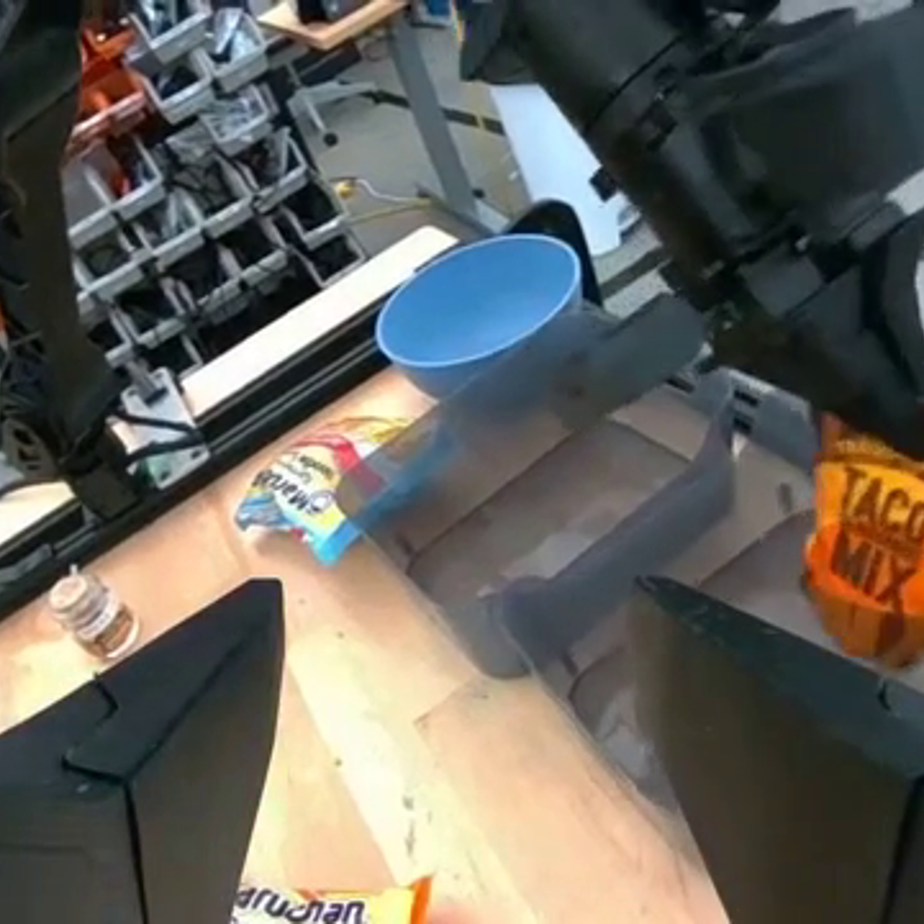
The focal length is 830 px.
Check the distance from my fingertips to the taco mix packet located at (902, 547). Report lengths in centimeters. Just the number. 26.3
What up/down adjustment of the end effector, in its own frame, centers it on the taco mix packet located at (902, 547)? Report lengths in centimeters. down by 7.7
